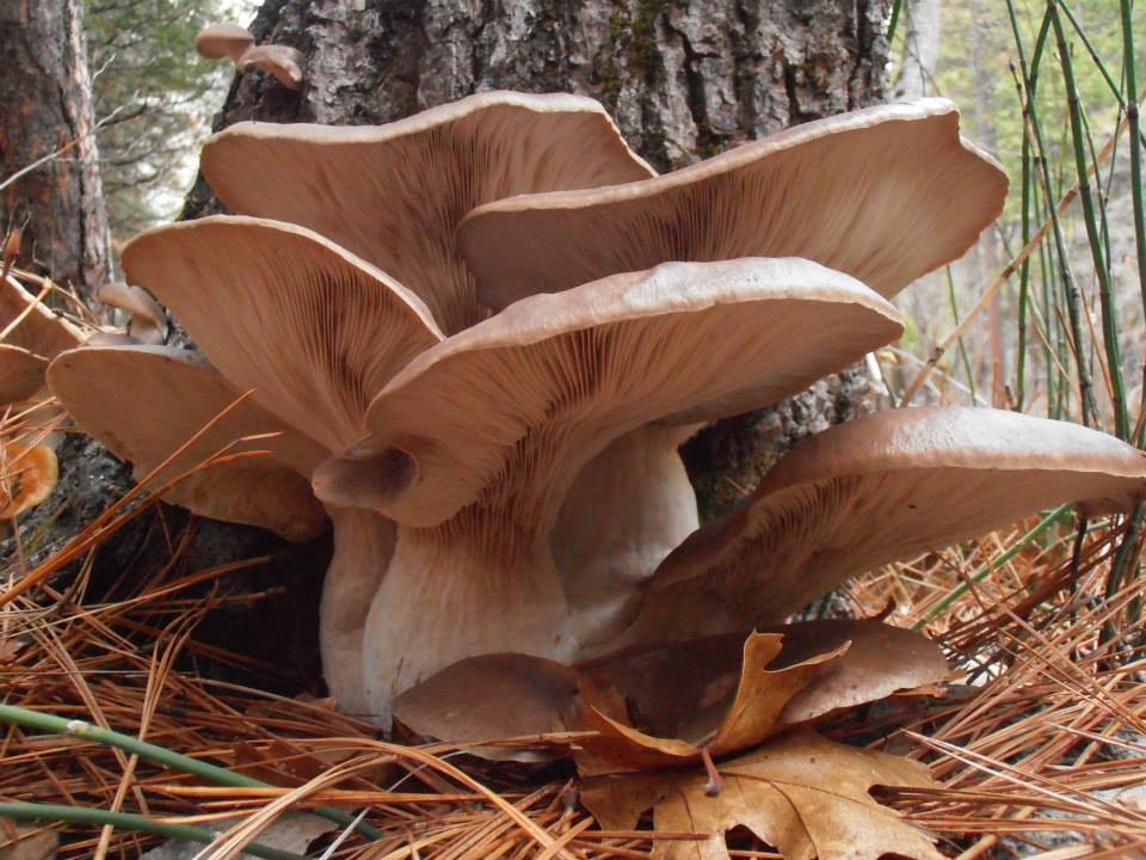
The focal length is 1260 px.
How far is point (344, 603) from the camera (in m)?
0.359
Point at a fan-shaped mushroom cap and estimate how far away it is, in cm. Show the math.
Position in the image: (556, 422)
Edges: (365, 642), (814, 264)
Size in pixels = √((814 - 365)² + (642 - 264)²) = 587 px
Physical size ≈ 13.9 cm
Distance from the camera = focal length · physical size / size in pixels = 1260 · 13.9 / 587 = 29.8 cm
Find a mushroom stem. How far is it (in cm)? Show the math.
Position in the image: (621, 527)
Edges: (578, 639), (664, 427)
Size in pixels = √((664 - 578)² + (639 - 427)²) = 229 px
Physical size ≈ 6.5 cm
Distance from the camera = focal length · physical size / size in pixels = 1260 · 6.5 / 229 = 35.8 cm
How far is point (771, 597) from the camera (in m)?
0.347
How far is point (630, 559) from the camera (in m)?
0.354
